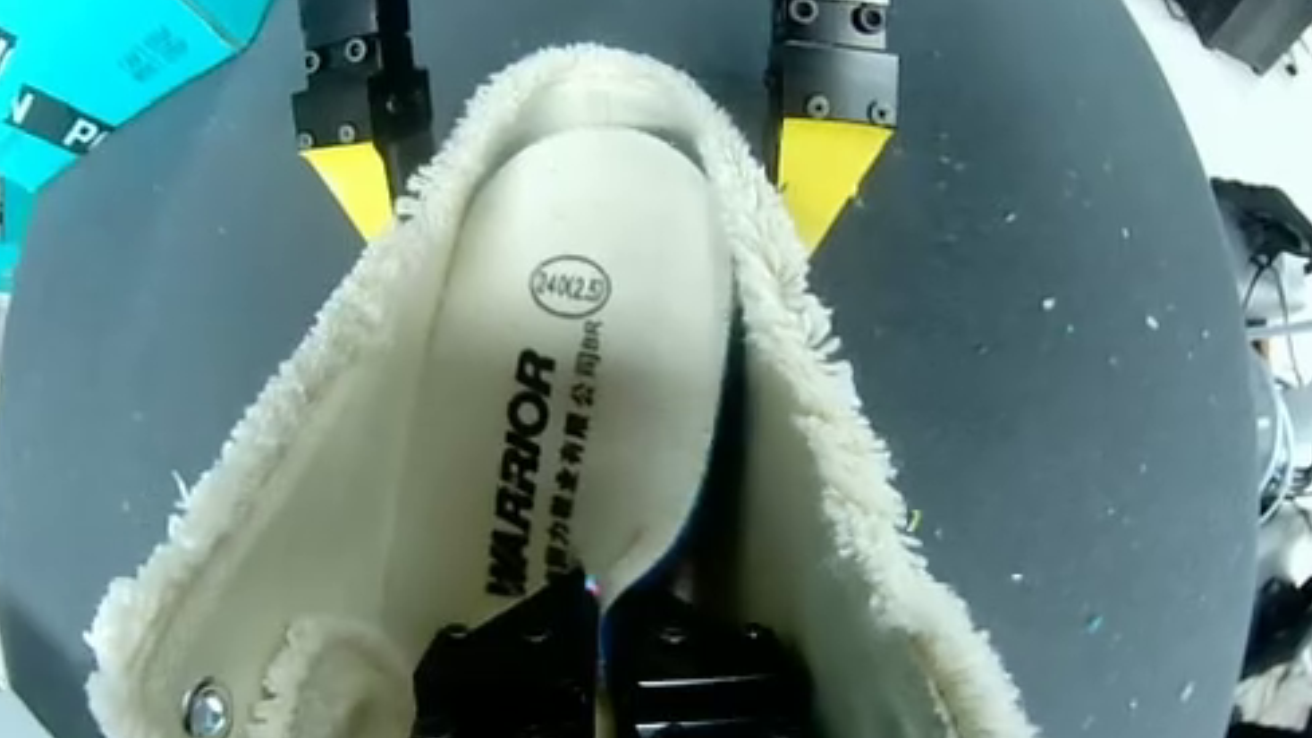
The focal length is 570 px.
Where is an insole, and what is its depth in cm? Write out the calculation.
Pixel: (570, 387)
Edges: (421, 370), (711, 428)
Size in the image = √((711 − 421)² + (428 − 370)²) = 296 px
Physical size ≈ 5.2 cm
Depth = focal length × physical size / size in the image = 570 × 5.2 / 296 = 10.0 cm
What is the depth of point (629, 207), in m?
0.10
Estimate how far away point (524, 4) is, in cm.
16.9
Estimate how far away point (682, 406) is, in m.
0.10
